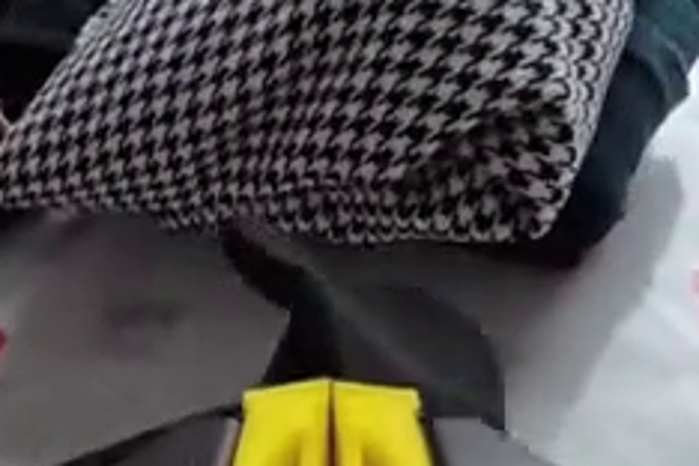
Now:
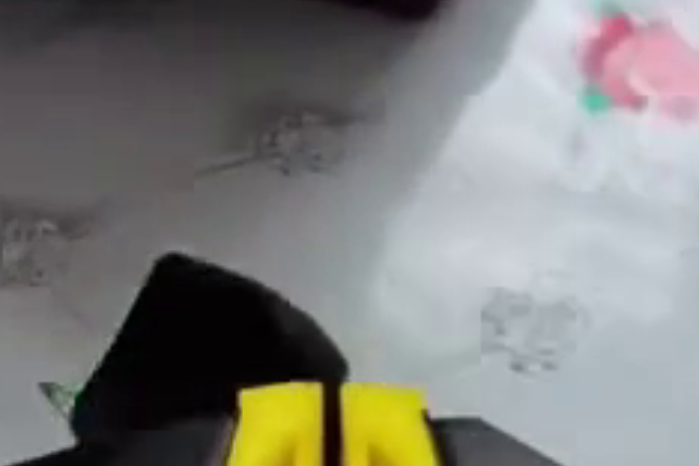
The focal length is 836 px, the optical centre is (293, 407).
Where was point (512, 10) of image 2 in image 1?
[649, 251]
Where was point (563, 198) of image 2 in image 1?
[690, 423]
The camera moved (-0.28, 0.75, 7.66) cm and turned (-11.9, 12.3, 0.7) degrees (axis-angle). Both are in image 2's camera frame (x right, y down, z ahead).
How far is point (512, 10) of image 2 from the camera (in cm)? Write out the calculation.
Match in image 1: (649, 251)
Lens distortion: too large to triangulate
Estimated depth ≈ 35.2 cm
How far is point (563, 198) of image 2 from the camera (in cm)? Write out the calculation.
Match in image 1: (690, 423)
Lens distortion: too large to triangulate
Estimated depth ≈ 30.6 cm
